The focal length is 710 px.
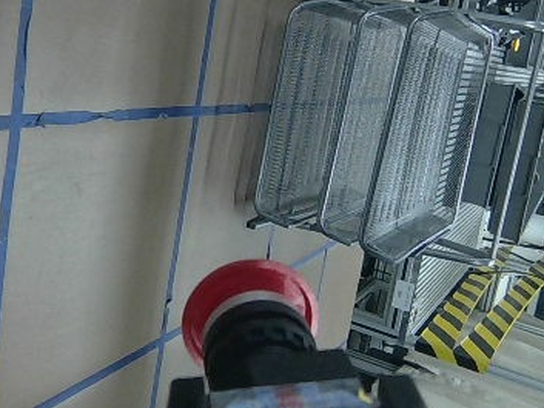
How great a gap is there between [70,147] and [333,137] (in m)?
0.314

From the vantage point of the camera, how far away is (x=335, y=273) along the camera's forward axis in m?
1.242

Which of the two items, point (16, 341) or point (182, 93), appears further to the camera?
point (182, 93)

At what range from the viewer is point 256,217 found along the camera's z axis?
86.7cm

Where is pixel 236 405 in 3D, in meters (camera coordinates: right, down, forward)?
(-0.007, 0.039, 0.140)

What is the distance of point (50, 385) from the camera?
584 mm

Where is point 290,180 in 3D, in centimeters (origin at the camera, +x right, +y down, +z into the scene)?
(2.2, -2.8, 86.4)

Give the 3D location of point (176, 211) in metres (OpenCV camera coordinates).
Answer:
(-0.094, 0.007, 0.698)

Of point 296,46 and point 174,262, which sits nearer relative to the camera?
point 174,262

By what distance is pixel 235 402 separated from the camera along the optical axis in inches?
5.56

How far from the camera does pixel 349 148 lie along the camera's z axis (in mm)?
826

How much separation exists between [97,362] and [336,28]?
1.496 ft

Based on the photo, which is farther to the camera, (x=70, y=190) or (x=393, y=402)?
(x=70, y=190)

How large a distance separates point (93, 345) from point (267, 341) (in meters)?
0.492

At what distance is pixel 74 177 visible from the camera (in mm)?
543

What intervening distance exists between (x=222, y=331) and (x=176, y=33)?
479 mm

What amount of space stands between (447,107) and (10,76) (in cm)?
62.7

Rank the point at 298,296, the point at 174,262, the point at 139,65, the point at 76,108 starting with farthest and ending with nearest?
1. the point at 174,262
2. the point at 139,65
3. the point at 76,108
4. the point at 298,296

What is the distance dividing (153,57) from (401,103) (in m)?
0.287

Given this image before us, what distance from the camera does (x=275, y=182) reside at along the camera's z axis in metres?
0.847

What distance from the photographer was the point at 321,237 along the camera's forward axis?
1134 mm

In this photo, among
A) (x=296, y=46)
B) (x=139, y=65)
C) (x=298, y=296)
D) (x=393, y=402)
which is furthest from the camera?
(x=296, y=46)

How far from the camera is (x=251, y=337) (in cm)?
17.2
